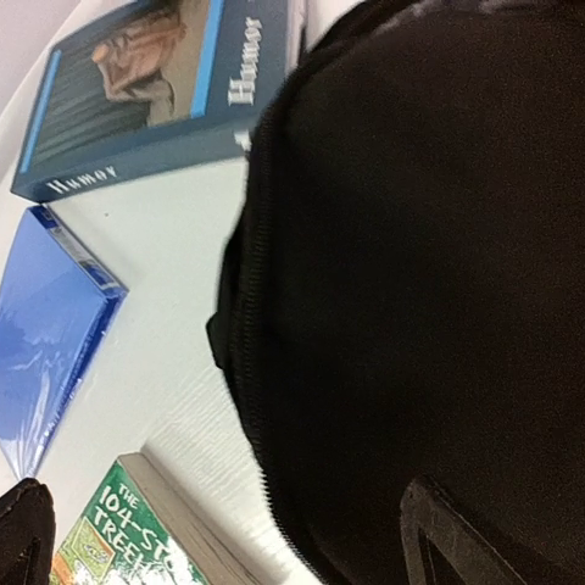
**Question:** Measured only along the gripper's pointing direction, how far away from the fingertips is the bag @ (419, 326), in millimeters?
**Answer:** 56 mm.

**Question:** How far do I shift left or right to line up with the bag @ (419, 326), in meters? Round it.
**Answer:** Right by 0.06 m.

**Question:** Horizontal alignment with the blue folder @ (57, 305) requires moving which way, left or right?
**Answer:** Left.

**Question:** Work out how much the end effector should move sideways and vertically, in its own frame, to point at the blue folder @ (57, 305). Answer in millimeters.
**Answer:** Left by 143 mm, down by 65 mm.

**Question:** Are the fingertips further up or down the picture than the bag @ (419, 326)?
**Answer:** Down.

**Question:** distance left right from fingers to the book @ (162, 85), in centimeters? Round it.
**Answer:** Left by 5 cm.

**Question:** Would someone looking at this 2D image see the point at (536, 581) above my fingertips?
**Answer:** No.

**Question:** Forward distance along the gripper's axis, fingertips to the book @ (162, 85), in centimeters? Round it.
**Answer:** 25 cm.

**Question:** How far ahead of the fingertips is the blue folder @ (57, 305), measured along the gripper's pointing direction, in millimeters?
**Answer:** 223 mm.

